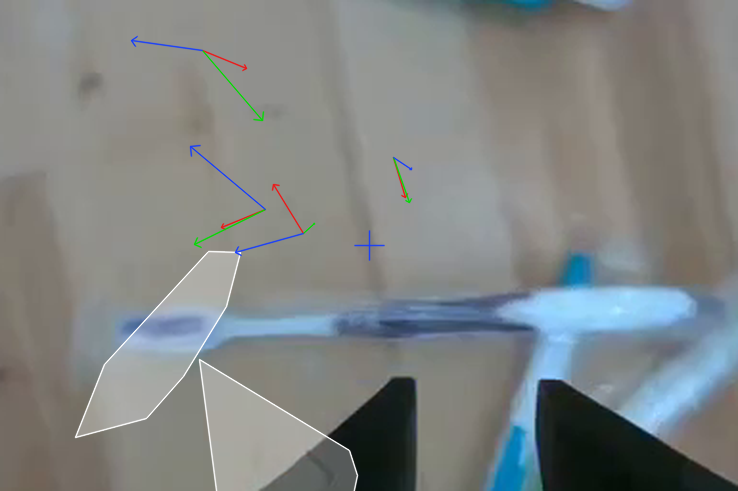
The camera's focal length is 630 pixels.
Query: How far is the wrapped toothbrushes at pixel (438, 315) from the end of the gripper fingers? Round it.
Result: 9 centimetres
